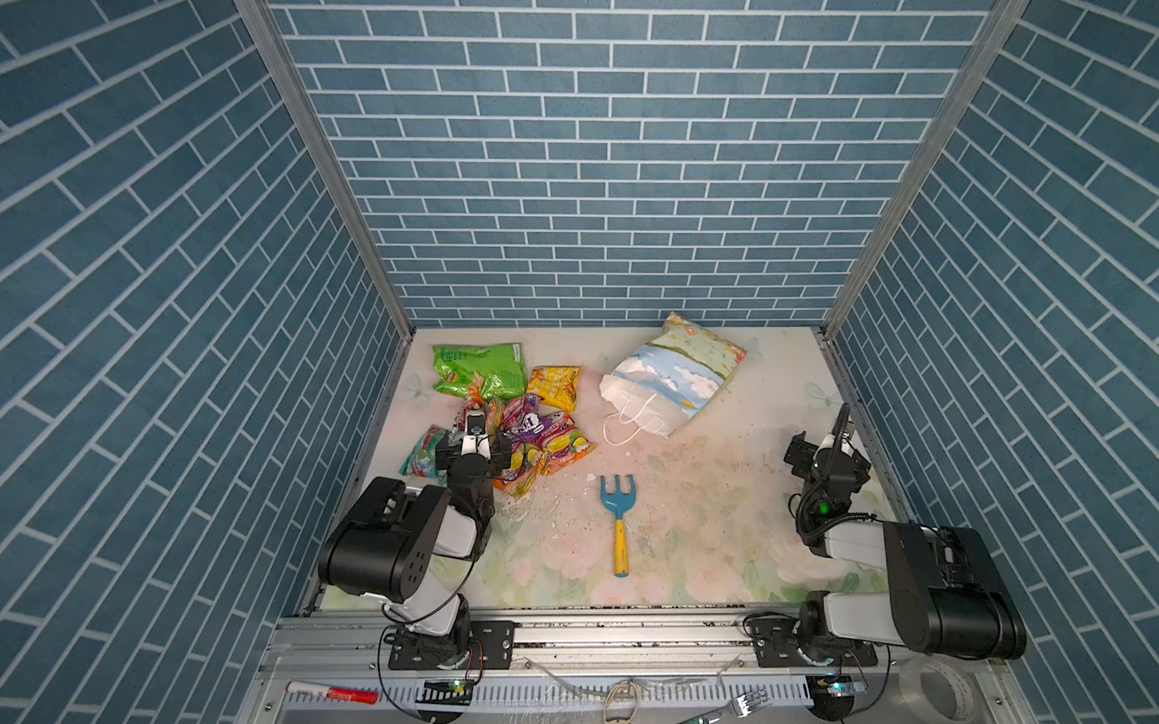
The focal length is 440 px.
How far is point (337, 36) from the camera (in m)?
0.765
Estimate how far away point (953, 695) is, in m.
0.701
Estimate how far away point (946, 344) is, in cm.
85.5
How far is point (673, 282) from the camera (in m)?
1.169
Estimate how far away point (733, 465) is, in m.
0.977
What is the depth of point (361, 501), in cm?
51.0
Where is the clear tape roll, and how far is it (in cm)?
(966, 708), 68.2 cm
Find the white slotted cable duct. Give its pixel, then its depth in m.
(545, 692), 0.714 m
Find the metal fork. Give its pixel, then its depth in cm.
(748, 703), 68.9 cm
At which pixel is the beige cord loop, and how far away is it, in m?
(626, 720), 0.668 m
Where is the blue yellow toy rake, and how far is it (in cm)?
(619, 502), 89.6 cm
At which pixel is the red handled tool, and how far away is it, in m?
(343, 695), 0.701 m
